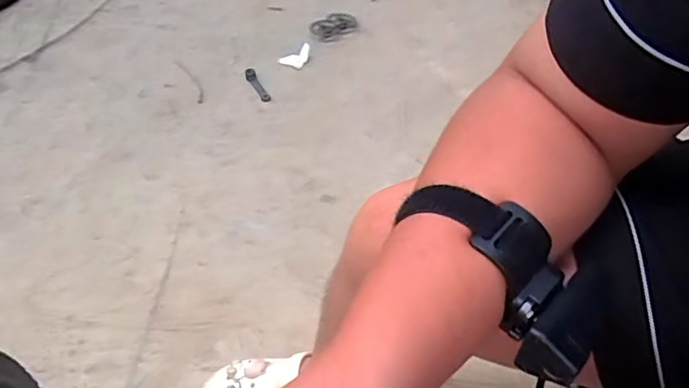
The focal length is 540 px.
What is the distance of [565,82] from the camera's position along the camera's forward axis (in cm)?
31.1

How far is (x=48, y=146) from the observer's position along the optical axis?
1208 millimetres

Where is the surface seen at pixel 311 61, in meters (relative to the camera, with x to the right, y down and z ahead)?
(-0.088, -0.339, 1.420)

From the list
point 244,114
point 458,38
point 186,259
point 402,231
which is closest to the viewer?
point 402,231

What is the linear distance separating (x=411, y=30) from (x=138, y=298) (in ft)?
3.347

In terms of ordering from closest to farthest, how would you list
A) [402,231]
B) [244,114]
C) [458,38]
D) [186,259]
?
[402,231]
[186,259]
[244,114]
[458,38]

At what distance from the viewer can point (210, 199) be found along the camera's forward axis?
1.098 metres

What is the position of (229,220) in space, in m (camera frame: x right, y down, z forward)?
(-0.230, 0.054, 1.063)

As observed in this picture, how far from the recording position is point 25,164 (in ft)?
3.807

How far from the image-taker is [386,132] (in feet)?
4.124

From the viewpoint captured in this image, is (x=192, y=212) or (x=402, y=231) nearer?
(x=402, y=231)

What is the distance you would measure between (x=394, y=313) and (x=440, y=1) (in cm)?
155.4

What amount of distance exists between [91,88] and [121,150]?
27.7cm

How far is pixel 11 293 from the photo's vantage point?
92.6 centimetres

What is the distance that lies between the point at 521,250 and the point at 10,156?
1.238m

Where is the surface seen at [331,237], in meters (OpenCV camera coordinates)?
(-0.028, 0.087, 1.057)

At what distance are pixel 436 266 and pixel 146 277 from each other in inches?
32.88

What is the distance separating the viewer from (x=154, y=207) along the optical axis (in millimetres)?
1088

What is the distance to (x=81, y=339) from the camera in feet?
2.905

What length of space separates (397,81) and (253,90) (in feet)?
1.162

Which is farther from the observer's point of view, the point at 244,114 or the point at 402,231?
the point at 244,114

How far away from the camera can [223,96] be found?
132.1 cm

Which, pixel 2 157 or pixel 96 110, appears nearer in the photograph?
pixel 2 157
